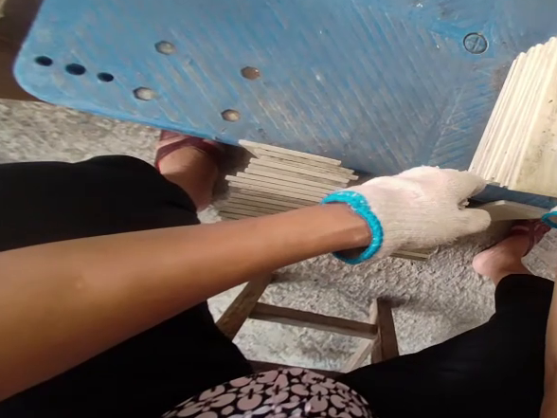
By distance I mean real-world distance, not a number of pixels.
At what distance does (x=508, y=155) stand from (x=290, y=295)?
1.858 ft

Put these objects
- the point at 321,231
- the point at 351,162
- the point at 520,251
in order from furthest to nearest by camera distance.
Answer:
1. the point at 520,251
2. the point at 351,162
3. the point at 321,231

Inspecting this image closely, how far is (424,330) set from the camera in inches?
28.71

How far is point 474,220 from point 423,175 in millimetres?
62

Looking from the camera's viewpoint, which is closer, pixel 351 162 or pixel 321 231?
pixel 321 231

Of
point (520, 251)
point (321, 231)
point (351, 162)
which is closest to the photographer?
point (321, 231)

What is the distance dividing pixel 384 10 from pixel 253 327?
2.514 feet

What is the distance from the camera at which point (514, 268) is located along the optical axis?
0.531 meters

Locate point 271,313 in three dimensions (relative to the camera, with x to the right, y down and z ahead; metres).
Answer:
(-0.002, 0.214, 0.616)

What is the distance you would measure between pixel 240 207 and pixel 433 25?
1.268 feet

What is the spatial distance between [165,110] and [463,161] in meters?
0.371

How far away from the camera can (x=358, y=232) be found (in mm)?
193

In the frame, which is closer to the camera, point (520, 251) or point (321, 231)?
point (321, 231)

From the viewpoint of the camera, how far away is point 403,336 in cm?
74.3

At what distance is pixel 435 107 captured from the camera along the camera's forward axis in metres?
0.387

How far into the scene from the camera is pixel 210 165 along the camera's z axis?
2.008ft

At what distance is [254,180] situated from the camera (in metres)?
0.422

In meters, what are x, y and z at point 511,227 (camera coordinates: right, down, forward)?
(0.459, 0.074, 0.580)

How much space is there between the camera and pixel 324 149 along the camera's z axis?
43.2 centimetres

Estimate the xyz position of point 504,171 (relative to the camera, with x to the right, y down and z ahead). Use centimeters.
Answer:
(24.3, -5.0, 31.0)

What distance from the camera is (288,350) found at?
0.780 meters

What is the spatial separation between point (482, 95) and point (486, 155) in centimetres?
12.4
